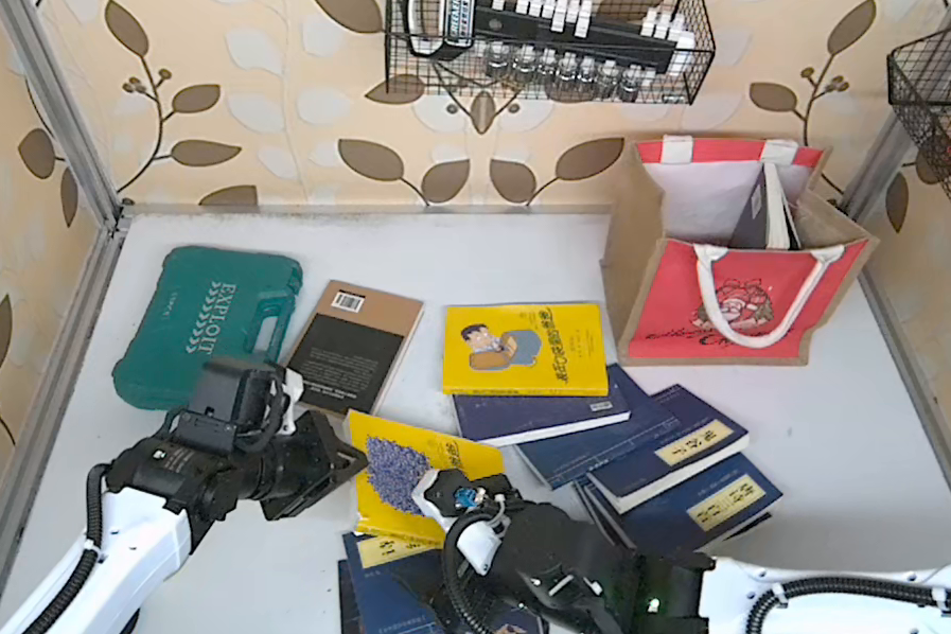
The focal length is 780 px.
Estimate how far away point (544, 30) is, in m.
0.844
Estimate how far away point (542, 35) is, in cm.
84.9
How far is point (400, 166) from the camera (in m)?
1.202
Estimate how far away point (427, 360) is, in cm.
104.8
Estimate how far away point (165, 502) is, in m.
0.549
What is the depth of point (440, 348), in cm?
105.0
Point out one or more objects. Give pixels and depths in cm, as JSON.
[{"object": "black and white large book", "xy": [771, 222], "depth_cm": 92.3}, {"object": "red and burlap canvas bag", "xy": [729, 250], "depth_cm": 86.2}, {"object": "socket wrench set in basket", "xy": [531, 42], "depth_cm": 87.7}]
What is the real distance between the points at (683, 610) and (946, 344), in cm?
73.3
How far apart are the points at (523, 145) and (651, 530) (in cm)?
57.4
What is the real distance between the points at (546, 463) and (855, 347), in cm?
47.6
